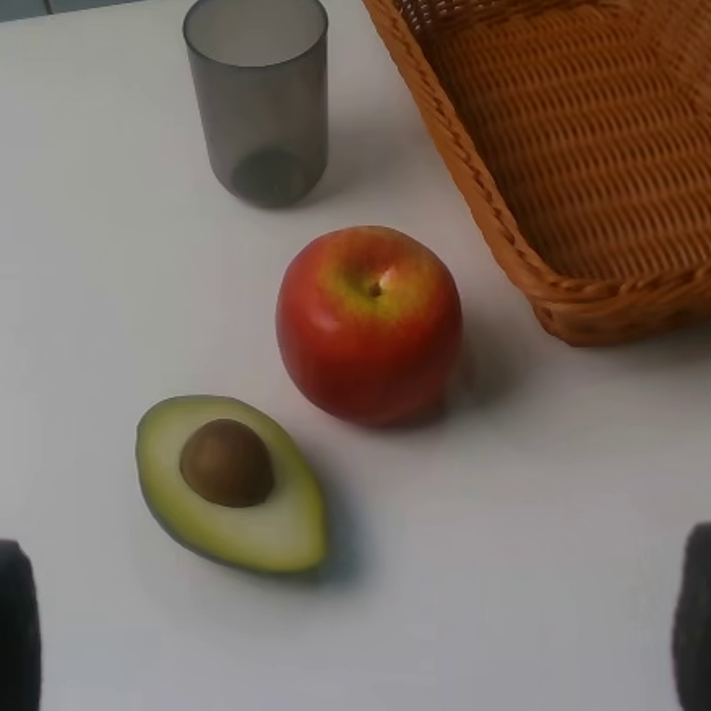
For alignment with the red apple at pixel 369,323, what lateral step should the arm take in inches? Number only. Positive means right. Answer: +0.6
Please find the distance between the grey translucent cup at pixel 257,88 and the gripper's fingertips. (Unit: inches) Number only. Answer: 13.7
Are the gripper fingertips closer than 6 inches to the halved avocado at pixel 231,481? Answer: no
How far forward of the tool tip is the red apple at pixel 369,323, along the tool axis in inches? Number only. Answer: 9.6
